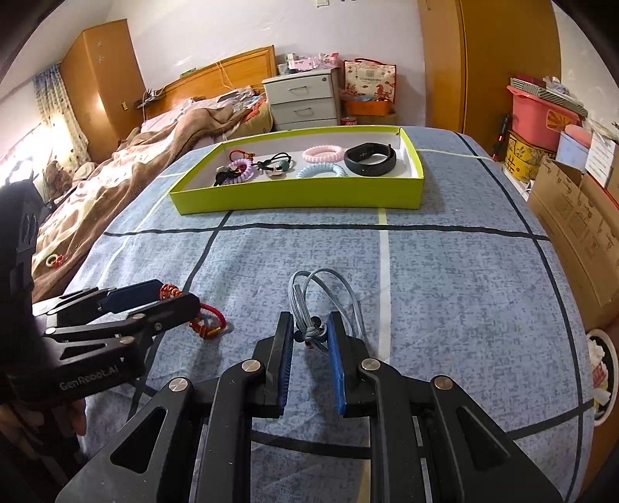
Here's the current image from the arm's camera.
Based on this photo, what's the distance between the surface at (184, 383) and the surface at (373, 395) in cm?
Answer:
6.3 cm.
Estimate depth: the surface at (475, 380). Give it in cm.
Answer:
9.5 cm.
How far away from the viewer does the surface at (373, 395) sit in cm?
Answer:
6.7 cm.
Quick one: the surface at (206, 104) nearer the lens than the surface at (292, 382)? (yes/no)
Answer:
No.
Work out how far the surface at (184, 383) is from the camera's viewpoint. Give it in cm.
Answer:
6.4 cm.
